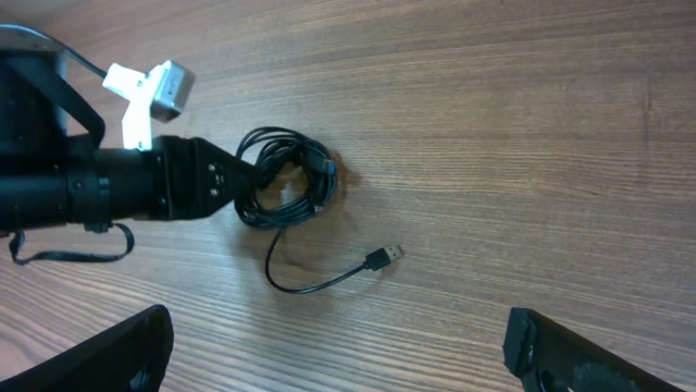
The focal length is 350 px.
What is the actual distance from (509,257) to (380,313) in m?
0.114

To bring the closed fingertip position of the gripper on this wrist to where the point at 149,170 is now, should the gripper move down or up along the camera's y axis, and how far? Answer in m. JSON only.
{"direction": "up", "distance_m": 0.053}

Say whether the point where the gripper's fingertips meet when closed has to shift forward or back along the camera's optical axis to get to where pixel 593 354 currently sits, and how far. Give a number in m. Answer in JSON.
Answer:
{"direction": "back", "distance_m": 0.027}

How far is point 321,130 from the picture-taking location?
0.381 meters

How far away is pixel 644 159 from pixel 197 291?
0.419 metres

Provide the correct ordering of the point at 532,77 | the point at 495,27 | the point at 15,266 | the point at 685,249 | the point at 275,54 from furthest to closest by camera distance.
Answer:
the point at 15,266, the point at 275,54, the point at 495,27, the point at 532,77, the point at 685,249

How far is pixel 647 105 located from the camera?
27.0 cm

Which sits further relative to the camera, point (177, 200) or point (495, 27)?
point (495, 27)

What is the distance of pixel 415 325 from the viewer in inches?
11.20

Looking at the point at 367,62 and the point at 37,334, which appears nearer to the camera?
the point at 367,62

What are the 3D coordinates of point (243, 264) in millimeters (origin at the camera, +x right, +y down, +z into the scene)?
(-105, 71, 366)

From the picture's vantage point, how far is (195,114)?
1.534 feet

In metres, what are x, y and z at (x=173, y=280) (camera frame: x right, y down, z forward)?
(-0.192, 0.096, 0.394)

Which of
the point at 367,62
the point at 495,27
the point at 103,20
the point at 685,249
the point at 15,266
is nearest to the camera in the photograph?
the point at 685,249

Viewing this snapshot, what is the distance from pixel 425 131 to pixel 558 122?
0.110 m

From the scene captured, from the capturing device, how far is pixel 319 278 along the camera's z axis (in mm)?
329

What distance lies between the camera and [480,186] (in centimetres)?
29.9

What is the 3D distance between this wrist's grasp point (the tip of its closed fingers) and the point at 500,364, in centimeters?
21.5

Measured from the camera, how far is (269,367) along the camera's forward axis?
1.051 ft

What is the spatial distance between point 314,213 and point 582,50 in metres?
0.277

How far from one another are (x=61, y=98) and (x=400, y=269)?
268 millimetres

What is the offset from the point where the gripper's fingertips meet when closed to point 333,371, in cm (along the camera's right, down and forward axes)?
(-0.9, 11.5, 20.3)

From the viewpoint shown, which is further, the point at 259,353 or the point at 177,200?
the point at 259,353

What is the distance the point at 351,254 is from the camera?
0.324 m

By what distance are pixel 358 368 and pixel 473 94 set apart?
26.4 centimetres

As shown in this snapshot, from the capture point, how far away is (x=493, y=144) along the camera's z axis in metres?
0.306

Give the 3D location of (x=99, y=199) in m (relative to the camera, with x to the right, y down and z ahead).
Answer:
(-0.169, 0.003, 0.241)
